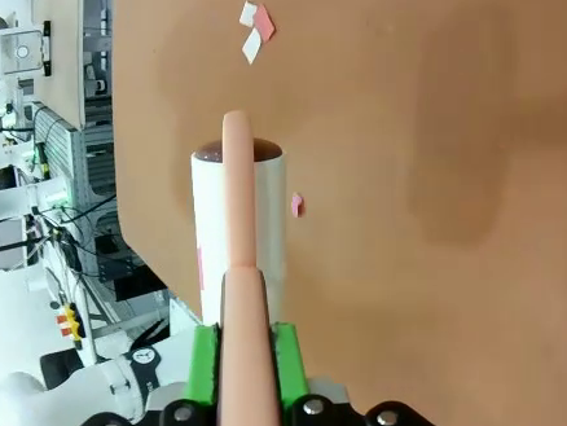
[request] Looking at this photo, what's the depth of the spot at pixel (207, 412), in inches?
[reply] 4.1
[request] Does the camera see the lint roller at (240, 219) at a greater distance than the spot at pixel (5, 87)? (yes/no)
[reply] No
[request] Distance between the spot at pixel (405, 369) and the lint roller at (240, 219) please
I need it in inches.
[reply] 8.4
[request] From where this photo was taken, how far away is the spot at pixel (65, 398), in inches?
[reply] 25.0
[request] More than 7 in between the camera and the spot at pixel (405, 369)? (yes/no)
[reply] Yes
